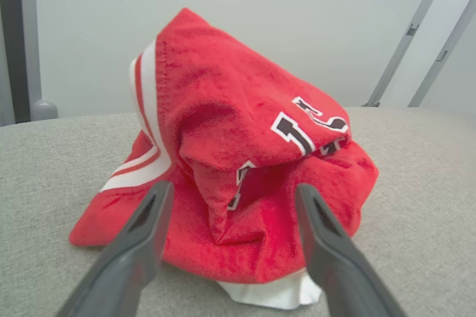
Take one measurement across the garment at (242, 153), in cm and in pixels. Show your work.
Real span ≈ 11.3 cm
Edge pixels: (199, 275), (274, 63)
Span in pixels = sqrt((274 - 199)^2 + (275 - 63)^2) = 225 px
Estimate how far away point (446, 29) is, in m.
0.980
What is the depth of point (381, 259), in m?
0.220
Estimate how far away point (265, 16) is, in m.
0.685
